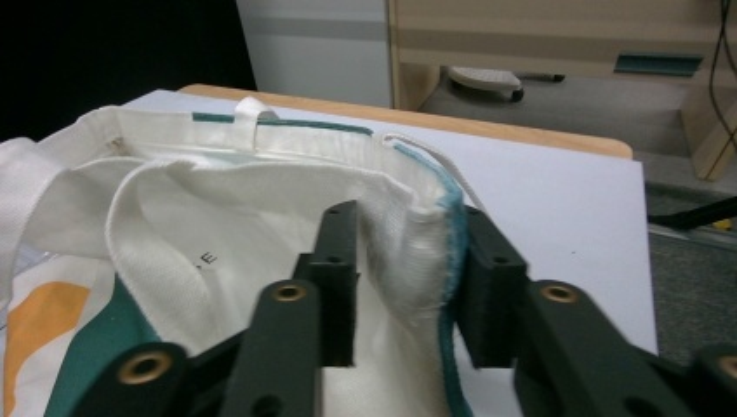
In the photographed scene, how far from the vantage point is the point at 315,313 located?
0.200 feet

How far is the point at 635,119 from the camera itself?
5.330 feet

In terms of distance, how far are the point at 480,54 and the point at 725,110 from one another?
78.1 centimetres

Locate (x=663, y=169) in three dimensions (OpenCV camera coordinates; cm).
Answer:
(106.3, -13.9, 134.8)

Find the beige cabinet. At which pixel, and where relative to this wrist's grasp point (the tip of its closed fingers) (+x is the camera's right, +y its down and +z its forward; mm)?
[557, 39], offset (630, -577, 1152)

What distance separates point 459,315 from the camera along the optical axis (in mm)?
85

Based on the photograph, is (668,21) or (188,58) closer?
(668,21)

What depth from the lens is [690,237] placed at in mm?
1104

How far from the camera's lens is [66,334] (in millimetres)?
270

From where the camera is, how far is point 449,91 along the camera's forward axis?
6.624 ft

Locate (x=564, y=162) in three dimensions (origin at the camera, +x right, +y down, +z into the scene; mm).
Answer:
(220, -51, 422)

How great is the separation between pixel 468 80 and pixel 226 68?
1145 millimetres

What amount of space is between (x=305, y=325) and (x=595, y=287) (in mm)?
302

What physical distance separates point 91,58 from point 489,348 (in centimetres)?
141.9

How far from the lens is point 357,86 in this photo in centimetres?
168.7

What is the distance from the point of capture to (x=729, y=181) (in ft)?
4.164

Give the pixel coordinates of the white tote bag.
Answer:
(218,218)

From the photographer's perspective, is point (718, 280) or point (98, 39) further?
point (98, 39)

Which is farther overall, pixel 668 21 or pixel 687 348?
pixel 668 21
